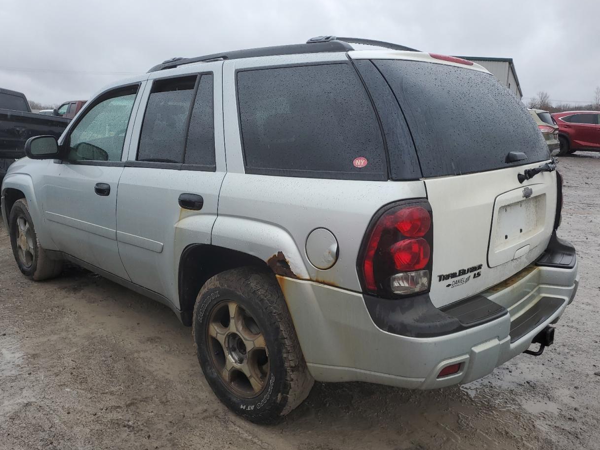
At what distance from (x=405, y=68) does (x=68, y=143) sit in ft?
9.12

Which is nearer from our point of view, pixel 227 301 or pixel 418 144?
pixel 418 144

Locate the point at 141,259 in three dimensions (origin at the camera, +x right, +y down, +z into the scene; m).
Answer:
(-0.99, 0.21, 3.09)

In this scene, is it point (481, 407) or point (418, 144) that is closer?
point (418, 144)

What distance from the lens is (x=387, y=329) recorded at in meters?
1.93

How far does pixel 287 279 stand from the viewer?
2.17 metres

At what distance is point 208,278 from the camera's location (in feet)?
9.45

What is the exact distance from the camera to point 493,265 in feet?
7.56

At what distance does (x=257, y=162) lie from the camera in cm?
242

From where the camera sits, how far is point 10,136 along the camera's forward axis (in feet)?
21.5

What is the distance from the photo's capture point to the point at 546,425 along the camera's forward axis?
8.44 ft

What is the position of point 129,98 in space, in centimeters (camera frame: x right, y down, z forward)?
(-117, -87, 337)

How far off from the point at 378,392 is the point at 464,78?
180 cm

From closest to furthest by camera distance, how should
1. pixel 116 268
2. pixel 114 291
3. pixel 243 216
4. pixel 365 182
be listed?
pixel 365 182, pixel 243 216, pixel 116 268, pixel 114 291

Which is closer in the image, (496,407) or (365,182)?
(365,182)

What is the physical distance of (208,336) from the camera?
2.68 metres

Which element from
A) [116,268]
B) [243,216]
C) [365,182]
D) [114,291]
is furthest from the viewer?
[114,291]

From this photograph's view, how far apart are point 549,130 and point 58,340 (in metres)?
12.8

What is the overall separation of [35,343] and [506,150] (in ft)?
10.6

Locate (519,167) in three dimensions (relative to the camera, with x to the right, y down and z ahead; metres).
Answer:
(1.11, -0.29, 2.48)

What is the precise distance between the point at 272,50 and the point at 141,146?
1.11 metres

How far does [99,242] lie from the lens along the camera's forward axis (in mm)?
3456

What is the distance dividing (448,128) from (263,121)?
89cm
